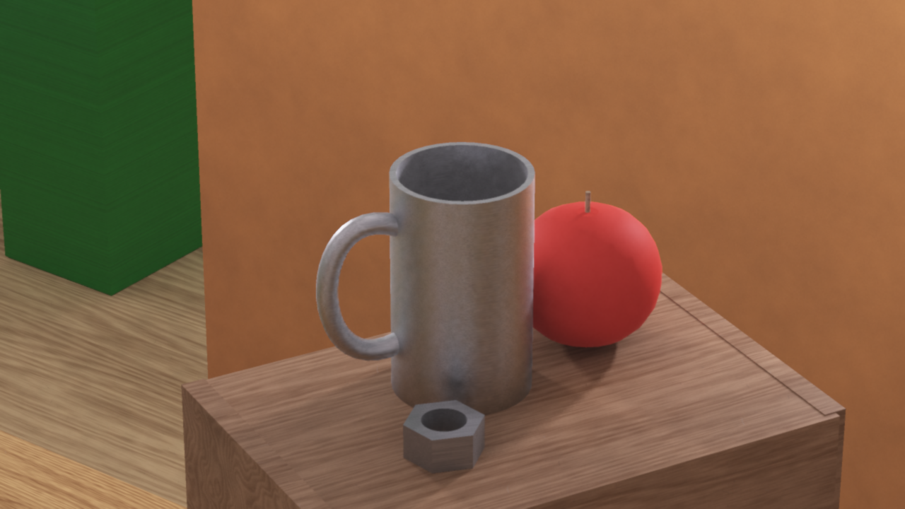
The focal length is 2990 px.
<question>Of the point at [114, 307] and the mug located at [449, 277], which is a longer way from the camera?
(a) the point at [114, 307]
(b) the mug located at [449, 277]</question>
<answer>a</answer>
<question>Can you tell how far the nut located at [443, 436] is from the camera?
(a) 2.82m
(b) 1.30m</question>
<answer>b</answer>
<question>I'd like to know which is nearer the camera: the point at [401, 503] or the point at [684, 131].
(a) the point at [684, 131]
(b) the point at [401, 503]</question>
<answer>b</answer>
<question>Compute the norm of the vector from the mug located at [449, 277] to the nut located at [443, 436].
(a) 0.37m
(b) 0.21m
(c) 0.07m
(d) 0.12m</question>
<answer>c</answer>
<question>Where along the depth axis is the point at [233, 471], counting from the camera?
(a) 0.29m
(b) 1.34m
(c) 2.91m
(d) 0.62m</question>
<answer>b</answer>
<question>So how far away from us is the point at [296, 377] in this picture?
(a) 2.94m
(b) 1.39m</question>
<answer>b</answer>
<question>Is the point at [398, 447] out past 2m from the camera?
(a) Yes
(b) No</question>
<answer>b</answer>
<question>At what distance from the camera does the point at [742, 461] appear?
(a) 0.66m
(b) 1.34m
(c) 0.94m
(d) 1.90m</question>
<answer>b</answer>
